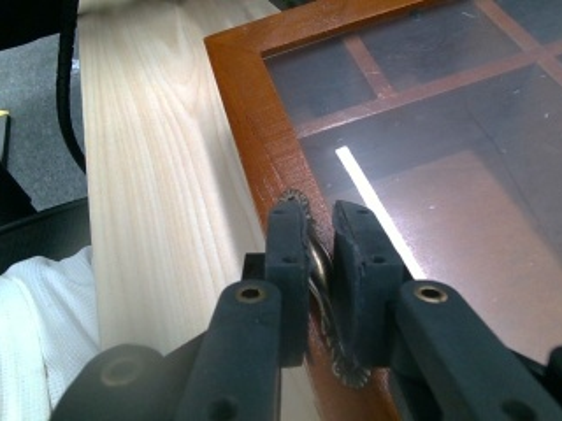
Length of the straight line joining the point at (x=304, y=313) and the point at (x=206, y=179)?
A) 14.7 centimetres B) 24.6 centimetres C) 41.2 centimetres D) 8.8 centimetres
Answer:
A
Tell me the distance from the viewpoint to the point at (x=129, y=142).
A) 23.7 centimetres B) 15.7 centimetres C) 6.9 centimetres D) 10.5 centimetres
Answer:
A
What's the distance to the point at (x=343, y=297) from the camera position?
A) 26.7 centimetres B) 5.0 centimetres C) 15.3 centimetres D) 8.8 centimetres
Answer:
D
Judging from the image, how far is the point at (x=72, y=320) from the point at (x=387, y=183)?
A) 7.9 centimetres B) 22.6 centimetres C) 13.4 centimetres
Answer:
B
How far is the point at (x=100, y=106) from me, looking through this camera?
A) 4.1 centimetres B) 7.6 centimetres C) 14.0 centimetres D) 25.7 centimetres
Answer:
D
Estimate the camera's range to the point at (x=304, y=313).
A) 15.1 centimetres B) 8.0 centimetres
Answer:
B
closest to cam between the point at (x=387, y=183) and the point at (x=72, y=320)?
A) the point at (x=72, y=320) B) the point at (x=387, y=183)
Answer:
B
